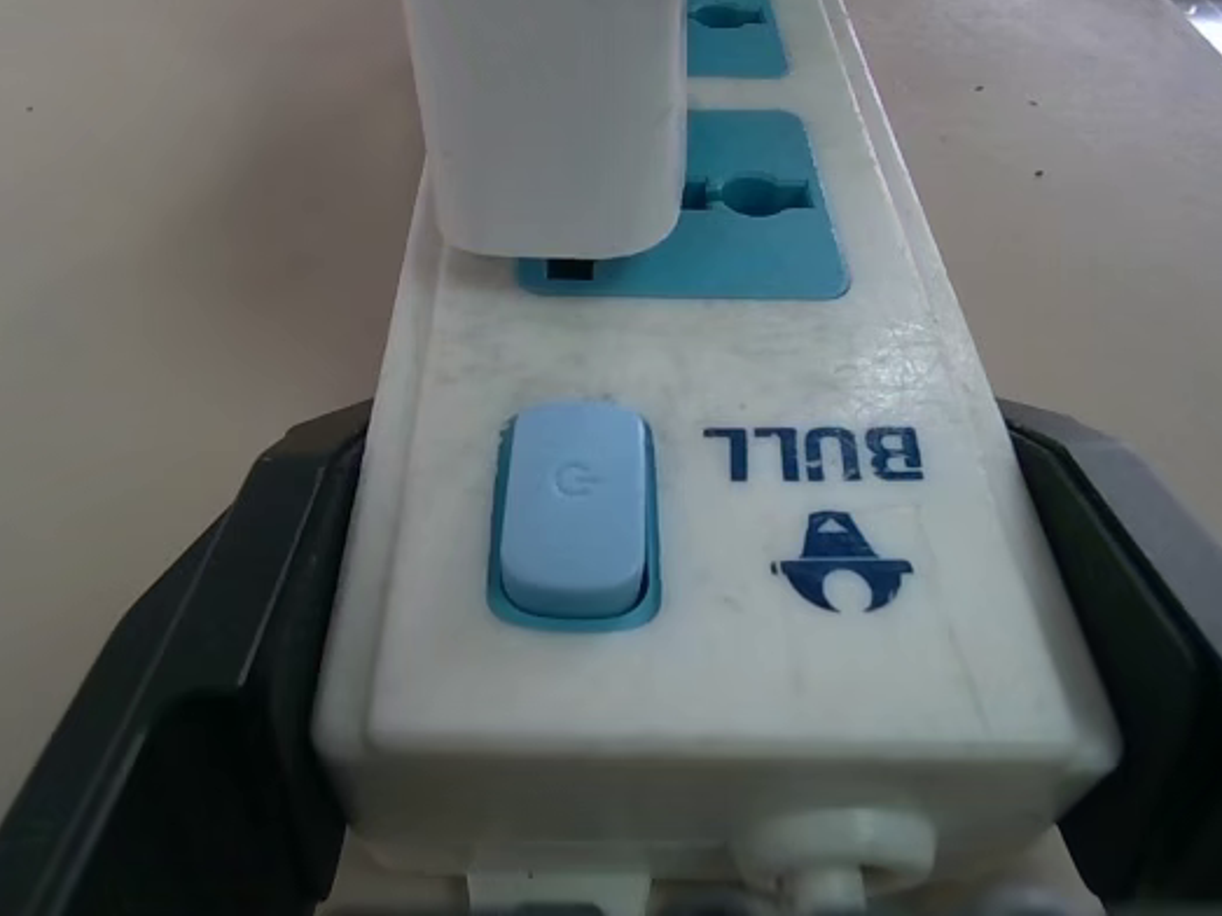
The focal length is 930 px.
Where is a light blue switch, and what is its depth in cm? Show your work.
Position in the image: (575, 508)
Endpoints: (491, 515), (657, 515)
Size in the image = 657 - 491 = 166 px
Physical size ≈ 1.3 cm
Depth = focal length * physical size / size in the image = 930 * 1.3 / 166 = 7.3 cm
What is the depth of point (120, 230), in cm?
14.9
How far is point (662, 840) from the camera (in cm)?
7.3
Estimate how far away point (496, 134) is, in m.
0.082
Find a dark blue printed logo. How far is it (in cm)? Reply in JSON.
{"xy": [821, 456], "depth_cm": 8.0}
